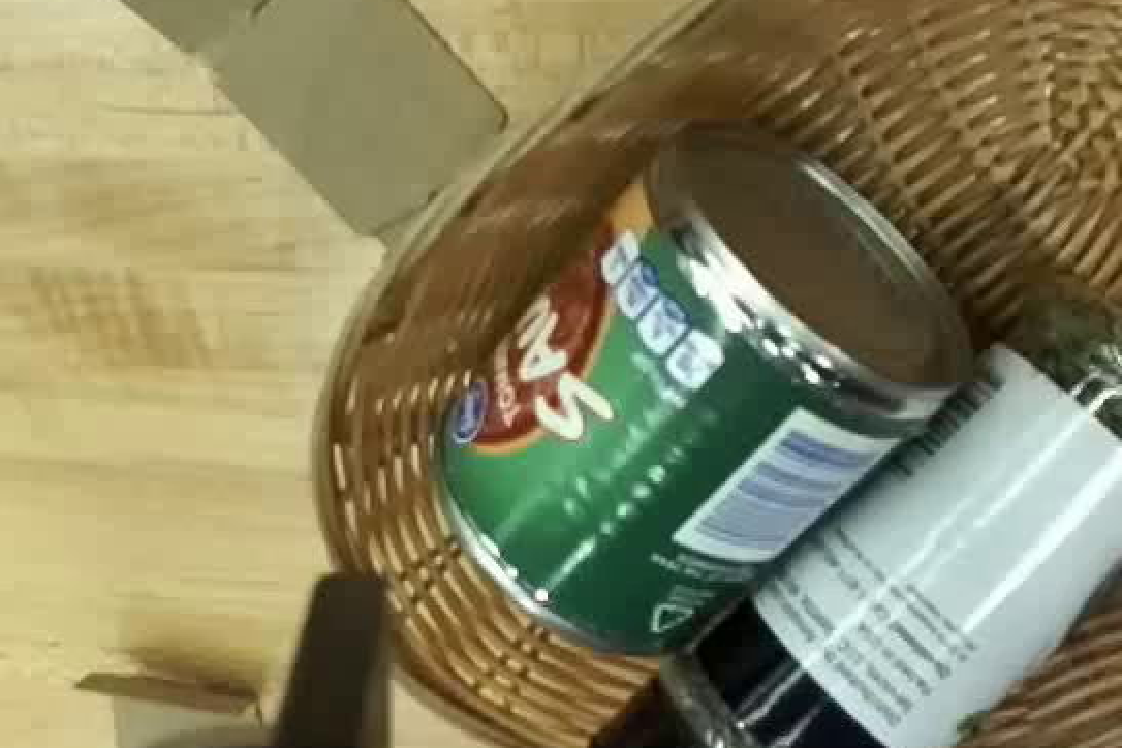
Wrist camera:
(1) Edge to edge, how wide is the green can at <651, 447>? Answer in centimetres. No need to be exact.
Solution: 6
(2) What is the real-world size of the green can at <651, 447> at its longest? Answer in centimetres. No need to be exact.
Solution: 10
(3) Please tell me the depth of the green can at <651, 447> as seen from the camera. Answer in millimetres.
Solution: 249
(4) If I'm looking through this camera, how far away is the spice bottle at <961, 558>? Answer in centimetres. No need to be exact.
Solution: 26
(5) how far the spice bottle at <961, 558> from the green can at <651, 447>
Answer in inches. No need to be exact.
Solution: 2
